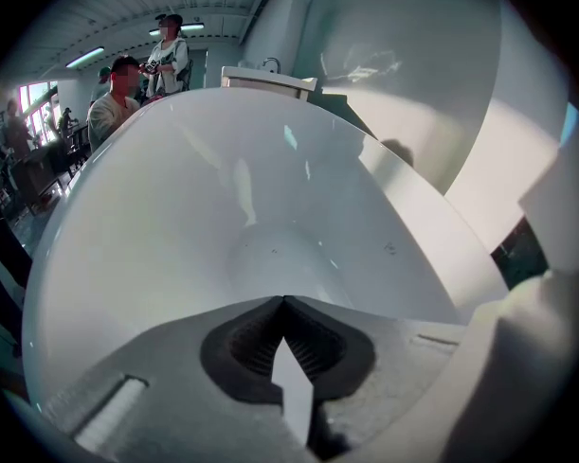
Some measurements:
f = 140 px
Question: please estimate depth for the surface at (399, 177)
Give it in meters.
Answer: 0.355 m

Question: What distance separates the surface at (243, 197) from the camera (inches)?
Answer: 19.8 in

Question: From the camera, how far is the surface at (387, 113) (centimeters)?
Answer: 46.1 cm

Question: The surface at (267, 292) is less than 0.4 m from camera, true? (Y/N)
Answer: N

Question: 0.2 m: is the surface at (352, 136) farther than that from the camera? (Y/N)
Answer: Y

